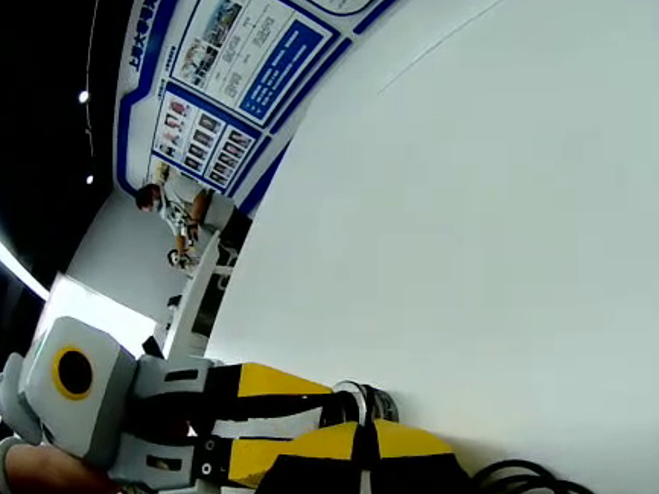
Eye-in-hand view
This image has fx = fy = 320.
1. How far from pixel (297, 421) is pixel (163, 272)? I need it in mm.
Around 4288 millimeters.
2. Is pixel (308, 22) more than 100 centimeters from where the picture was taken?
Yes.
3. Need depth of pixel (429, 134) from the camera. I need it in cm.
Around 22.8 centimeters.
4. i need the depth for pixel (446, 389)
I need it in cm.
Around 11.3 centimeters.
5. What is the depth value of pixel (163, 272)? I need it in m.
Around 3.875 meters.
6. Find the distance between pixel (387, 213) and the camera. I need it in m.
Around 0.224 meters.
